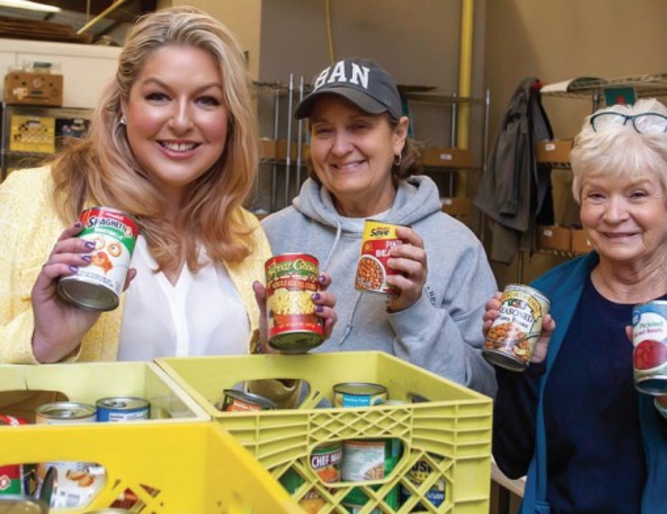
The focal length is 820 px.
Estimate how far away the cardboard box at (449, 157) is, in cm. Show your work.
Edge pixels: (419, 157), (472, 159)
True span ≈ 34.9 cm
Span in the image = √((472 − 419)² + (159 − 157)²) = 53 px
Distance from the camera = focal length × true span ÷ span in the image = 820 × 34.9 ÷ 53 = 540.0 cm
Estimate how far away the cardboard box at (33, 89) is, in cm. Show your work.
Edge pixels: (3, 87), (63, 90)
True span ≈ 33.9 cm
Span in the image = √((63 − 3)² + (90 − 87)²) = 60 px
Distance from the camera = focal length × true span ÷ span in the image = 820 × 33.9 ÷ 60 = 463.3 cm
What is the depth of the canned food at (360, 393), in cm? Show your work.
Edge pixels: (333, 395), (387, 393)
True span ≈ 7.6 cm
Span in the image = √((387 − 333)² + (395 − 393)²) = 54 px
Distance from the camera = focal length × true span ÷ span in the image = 820 × 7.6 ÷ 54 = 115.4 cm
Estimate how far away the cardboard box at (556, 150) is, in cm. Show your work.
Edge pixels: (535, 149), (571, 149)
True span ≈ 20.6 cm
Span in the image = 571 − 535 = 36 px
Distance from the camera = focal length × true span ÷ span in the image = 820 × 20.6 ÷ 36 = 469.2 cm
